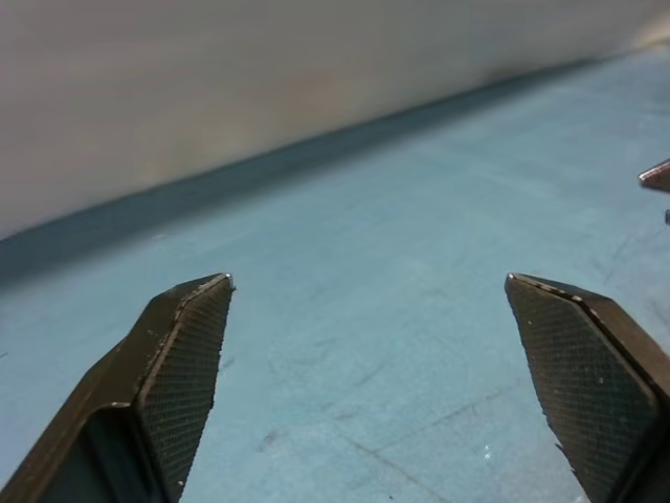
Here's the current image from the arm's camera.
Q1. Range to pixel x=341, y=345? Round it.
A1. 26 centimetres.

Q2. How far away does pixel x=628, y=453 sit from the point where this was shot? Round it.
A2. 6 centimetres.

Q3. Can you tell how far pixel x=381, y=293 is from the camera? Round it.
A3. 29 centimetres.

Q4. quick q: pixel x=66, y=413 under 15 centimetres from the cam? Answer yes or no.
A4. Yes.

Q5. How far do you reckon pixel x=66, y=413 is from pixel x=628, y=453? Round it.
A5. 8 centimetres.

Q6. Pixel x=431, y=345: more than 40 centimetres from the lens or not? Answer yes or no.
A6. No.

